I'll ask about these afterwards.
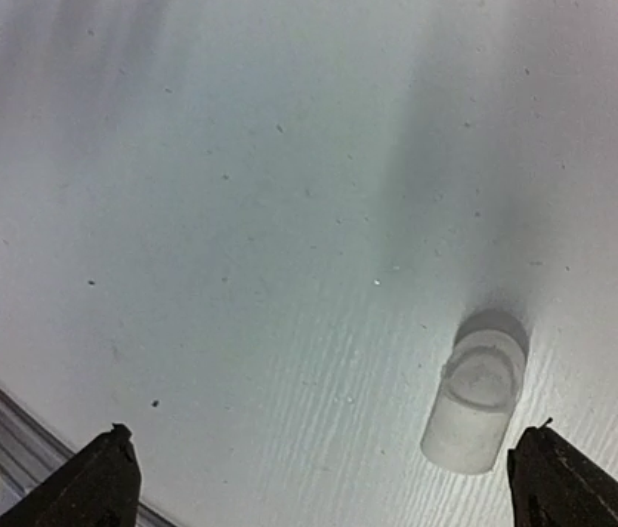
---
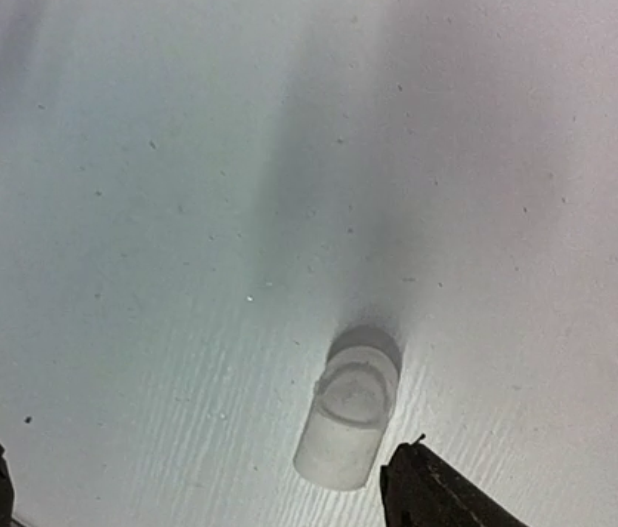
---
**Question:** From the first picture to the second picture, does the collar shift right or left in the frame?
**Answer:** Left.

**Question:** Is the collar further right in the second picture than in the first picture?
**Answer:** No.

